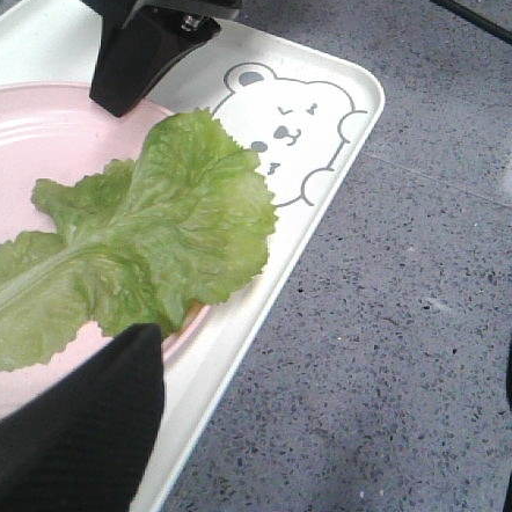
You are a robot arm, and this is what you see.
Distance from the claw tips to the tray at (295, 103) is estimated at 279 mm.
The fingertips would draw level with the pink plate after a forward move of 247 mm.
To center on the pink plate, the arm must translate left.
